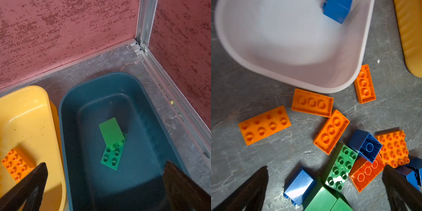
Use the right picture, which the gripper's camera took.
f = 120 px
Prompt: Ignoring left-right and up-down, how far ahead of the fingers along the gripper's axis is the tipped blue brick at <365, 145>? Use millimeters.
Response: 76mm

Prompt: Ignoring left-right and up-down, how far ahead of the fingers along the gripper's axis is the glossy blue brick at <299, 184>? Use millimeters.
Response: 47mm

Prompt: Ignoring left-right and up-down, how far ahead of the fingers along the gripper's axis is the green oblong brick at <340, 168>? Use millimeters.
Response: 66mm

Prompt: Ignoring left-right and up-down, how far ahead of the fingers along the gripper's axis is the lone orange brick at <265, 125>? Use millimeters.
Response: 81mm

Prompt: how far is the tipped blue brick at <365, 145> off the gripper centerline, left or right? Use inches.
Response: right: 2.5in

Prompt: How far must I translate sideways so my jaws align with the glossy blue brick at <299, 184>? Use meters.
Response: left: 0.037m

